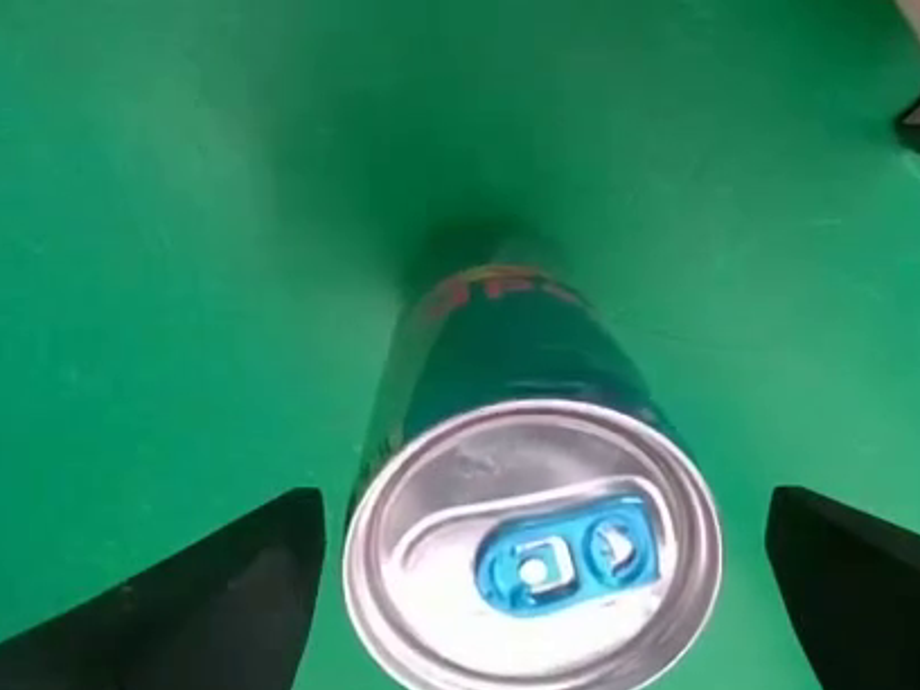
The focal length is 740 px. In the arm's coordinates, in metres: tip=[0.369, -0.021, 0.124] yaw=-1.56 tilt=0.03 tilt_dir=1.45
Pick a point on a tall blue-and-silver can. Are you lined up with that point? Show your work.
Tall blue-and-silver can: at (533, 564)
Spot straight below the gripper: (564, 523)
Error right in the picture ~ -0.004 m
Error up in the picture ~ -0.001 m
Picture right, in the arm's axes = (cos(yaw), sin(yaw)) = (cos(-1.56), sin(-1.56)) = (0.011, -1.000)
Picture up, in the arm's axes = (-sin(yaw), cos(yaw)) = (1.000, 0.011)
Move = error right * picture right + error up * picture up = -0.004 * (0.011, -1.000) + (-0.001) * (1.000, 0.011) = (-0.001, 0.004) m
Target = tip + move = (0.369, -0.021) + (-0.001, 0.004) = (0.368, -0.017) m
Distance to move = sqrt((-0.001)**2 + 0.004**2) = 0.004 m
Lined up (within 0.02 m)? 0.004 < 0.02, so yes
